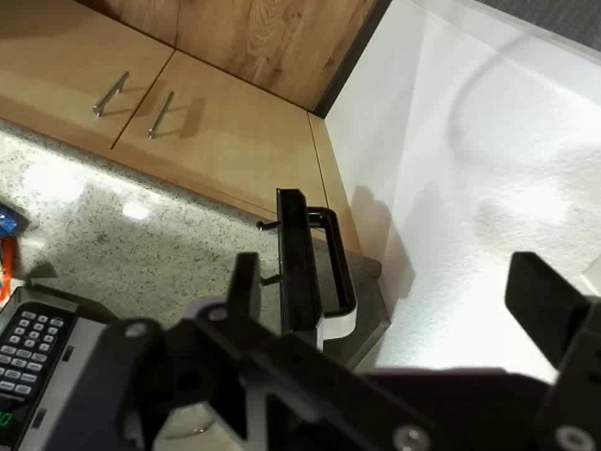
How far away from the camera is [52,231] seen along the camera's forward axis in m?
0.684

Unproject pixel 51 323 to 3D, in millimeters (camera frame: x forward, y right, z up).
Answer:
(681, -368, -145)

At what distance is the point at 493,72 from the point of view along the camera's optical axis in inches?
27.14

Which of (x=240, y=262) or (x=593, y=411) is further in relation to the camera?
(x=240, y=262)

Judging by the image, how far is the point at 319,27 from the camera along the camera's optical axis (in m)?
1.369

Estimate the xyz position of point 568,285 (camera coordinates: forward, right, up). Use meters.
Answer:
(0.133, 0.078, -0.017)

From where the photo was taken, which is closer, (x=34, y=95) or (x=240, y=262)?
(x=240, y=262)

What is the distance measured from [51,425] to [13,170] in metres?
0.343

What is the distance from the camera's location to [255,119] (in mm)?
1155

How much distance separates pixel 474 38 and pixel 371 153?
12.63 inches

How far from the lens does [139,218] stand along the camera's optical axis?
0.680 metres

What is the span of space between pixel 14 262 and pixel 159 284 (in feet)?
0.717

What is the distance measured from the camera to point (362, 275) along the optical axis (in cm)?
78.7

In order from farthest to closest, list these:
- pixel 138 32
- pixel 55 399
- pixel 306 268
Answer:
pixel 138 32, pixel 55 399, pixel 306 268

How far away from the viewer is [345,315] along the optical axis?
1.519ft

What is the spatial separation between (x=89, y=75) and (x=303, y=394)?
3.221 feet

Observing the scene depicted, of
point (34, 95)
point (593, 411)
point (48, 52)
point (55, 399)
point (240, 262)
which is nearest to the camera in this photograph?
point (593, 411)

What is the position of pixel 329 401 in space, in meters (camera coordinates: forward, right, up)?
(0.080, 0.005, -0.031)

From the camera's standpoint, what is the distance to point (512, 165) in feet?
1.903

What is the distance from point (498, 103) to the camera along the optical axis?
0.653m

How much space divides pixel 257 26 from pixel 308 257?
1.047m

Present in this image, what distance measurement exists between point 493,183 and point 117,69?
0.811 meters
